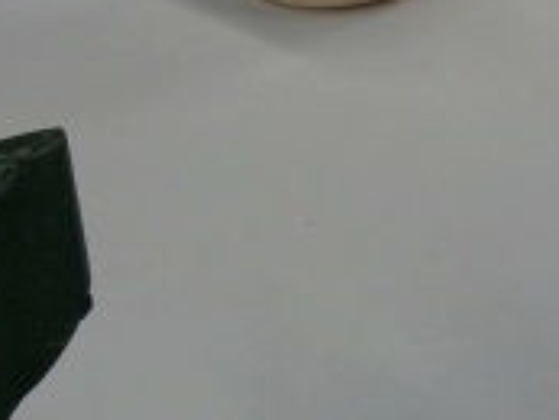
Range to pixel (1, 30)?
The depth is 331mm.
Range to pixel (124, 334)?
The depth is 185mm.
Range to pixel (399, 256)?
The depth is 191mm.
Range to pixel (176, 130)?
The depth is 252mm.
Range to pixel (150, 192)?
The depth is 227mm.
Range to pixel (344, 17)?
The depth is 306mm.
